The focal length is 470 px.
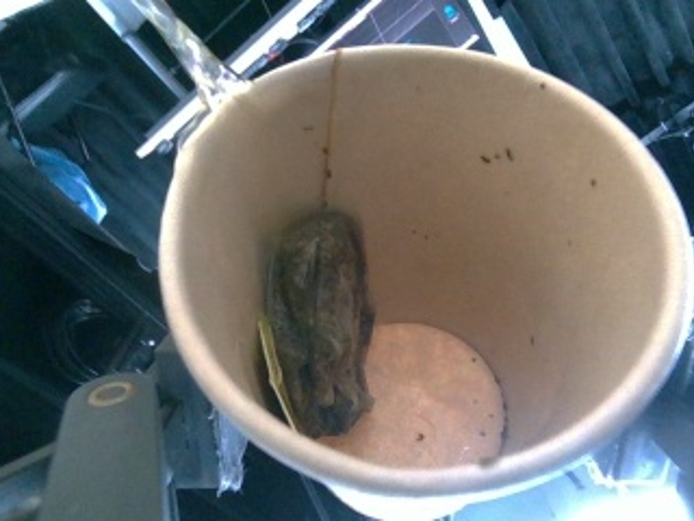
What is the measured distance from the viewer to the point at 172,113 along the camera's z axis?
60.62 inches

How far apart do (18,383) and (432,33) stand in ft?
5.502

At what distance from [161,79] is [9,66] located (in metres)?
0.547

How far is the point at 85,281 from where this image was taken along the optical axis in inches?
48.07

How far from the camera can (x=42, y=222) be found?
3.809 ft

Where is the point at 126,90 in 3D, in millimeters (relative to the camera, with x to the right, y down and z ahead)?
(-913, -709, 1974)

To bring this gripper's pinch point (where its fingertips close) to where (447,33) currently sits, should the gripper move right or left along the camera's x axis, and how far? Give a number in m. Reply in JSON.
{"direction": "right", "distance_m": 0.366}

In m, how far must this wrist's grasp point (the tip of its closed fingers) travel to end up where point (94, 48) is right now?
2.165

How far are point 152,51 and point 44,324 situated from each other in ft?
3.748

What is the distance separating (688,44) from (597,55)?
0.399 meters

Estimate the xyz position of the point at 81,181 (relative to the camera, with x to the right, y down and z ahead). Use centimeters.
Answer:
(-99.1, -29.7, 177.9)

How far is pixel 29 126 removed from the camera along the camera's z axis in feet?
5.309

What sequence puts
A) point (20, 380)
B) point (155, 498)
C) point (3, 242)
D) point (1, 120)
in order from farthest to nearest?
point (1, 120)
point (3, 242)
point (20, 380)
point (155, 498)

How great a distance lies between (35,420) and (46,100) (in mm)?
1085

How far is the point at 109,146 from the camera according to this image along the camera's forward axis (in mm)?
2055

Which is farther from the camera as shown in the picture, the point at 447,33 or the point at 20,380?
the point at 447,33

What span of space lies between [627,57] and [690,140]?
571 millimetres

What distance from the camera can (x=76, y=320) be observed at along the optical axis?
1.201 metres

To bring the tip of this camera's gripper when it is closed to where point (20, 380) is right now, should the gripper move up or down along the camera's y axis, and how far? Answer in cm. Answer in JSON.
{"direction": "down", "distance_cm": 25.6}

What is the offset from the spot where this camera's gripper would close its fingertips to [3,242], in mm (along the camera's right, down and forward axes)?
(-844, -52, 1045)

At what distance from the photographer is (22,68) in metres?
1.796

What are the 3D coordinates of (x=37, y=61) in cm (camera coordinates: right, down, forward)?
(-117.9, -75.9, 181.8)

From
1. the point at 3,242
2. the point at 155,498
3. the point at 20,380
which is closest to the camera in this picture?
the point at 155,498

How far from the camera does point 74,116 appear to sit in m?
1.942

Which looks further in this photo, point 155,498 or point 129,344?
point 129,344

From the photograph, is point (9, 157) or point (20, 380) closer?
point (20, 380)

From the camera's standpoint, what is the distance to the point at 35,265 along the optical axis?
118.8 cm
